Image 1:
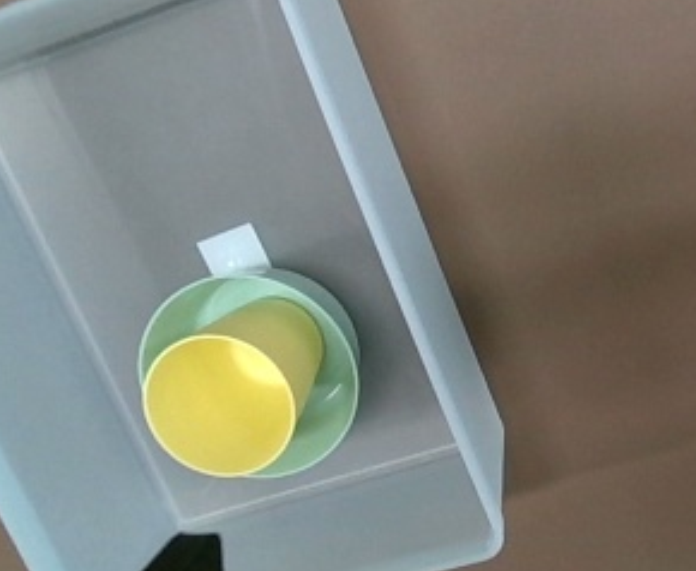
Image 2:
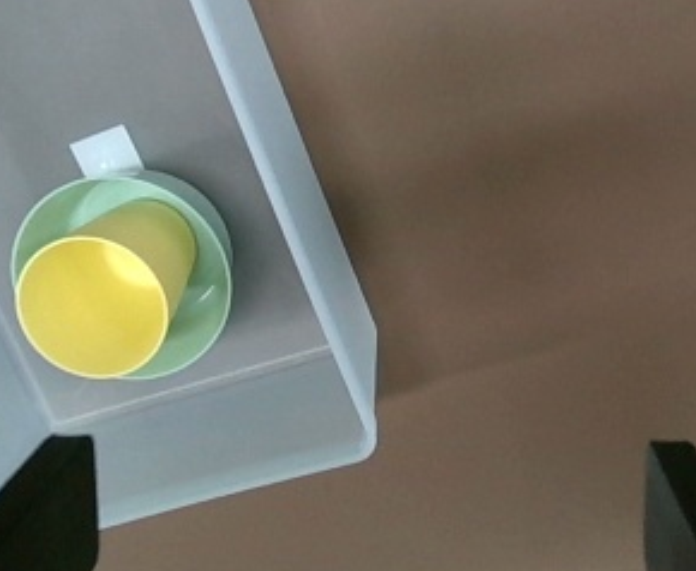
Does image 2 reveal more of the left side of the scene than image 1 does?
no
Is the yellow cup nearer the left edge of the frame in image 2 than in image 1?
yes
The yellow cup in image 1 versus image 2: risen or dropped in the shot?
dropped
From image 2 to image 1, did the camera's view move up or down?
up
